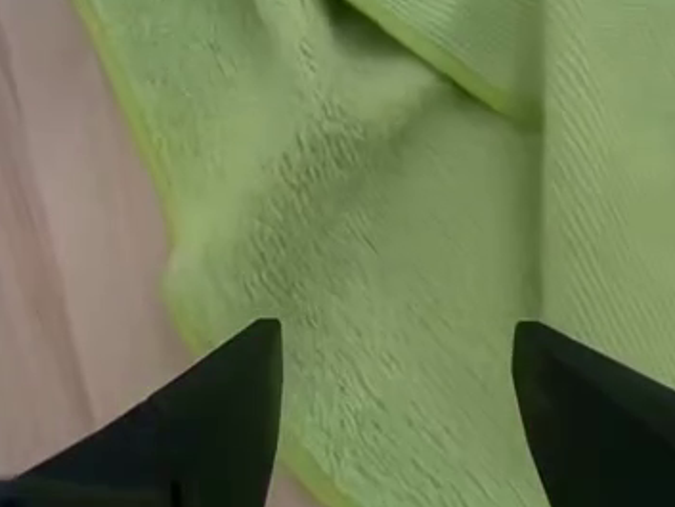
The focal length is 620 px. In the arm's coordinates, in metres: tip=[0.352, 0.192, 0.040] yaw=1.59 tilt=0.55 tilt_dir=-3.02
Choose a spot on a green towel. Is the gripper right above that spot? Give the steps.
Green towel: at (482, 129)
Going straight down, the gripper lands at: (406, 353)
Offset right in the picture: about 0.021 m
Offset up in the picture: about 0.060 m
Picture right, in the arm's axes = (cos(yaw), sin(yaw)) = (cos(1.59), sin(1.59)) = (-0.019, 1.000)
Picture up, in the arm's axes = (-sin(yaw), cos(yaw)) = (-1.000, -0.019)
Move = offset right * picture right + offset up * picture up = 0.021 * (-0.019, 1.000) + 0.060 * (-1.000, -0.019) = (-0.060, 0.020) m
New position = tip + move = (0.352, 0.192) + (-0.060, 0.020) = (0.292, 0.212) m
Length of the move = sqrt((-0.060)^2 + 0.020^2) = 0.063 m
Lined up (within 0.02 m)? 0.063 >= 0.02, so no
